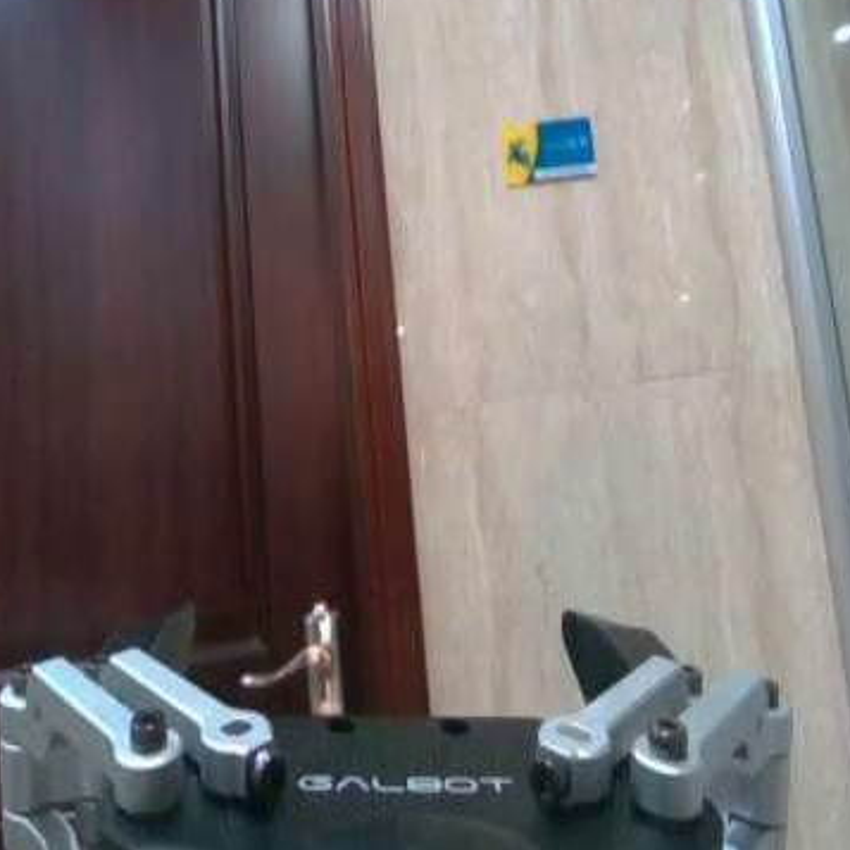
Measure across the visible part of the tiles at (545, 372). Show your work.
True size ≈ 48.6 cm
Edge pixels: (405, 393), (792, 336)
Size in pixels = sqrt((792 - 405)^2 + (393 - 336)^2) = 391 px
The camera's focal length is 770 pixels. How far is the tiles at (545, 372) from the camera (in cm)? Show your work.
Depth = focal length * true size / size in pixels = 770 * 48.6 / 391 = 95.7 cm
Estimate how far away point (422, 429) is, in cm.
94.5
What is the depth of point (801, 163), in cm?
97.1
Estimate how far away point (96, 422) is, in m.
1.046
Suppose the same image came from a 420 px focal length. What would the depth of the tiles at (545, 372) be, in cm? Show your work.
Depth = focal length * true size / size in pixels = 420 * 48.6 / 391 = 52.2 cm
